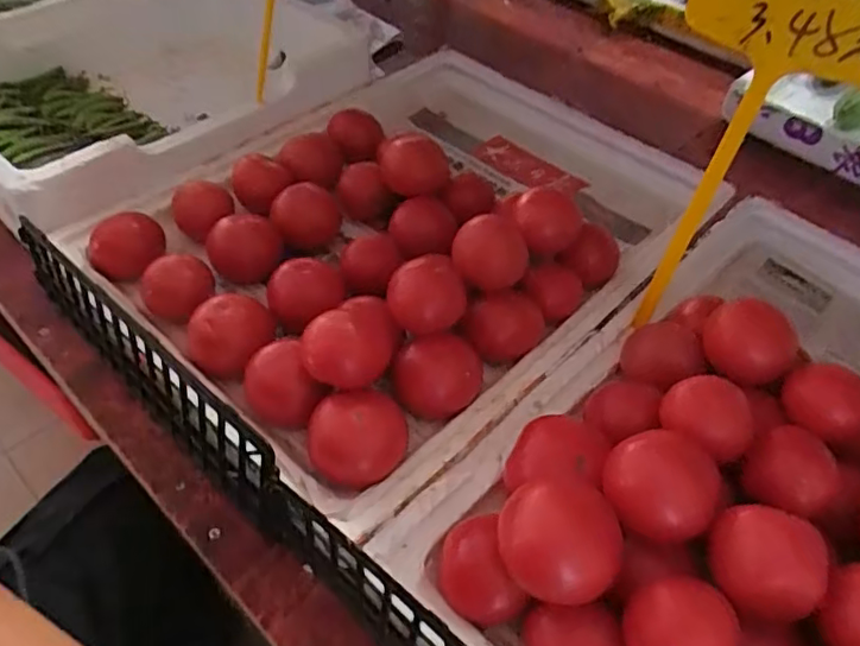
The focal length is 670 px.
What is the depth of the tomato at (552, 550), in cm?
43.4
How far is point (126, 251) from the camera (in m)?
0.619
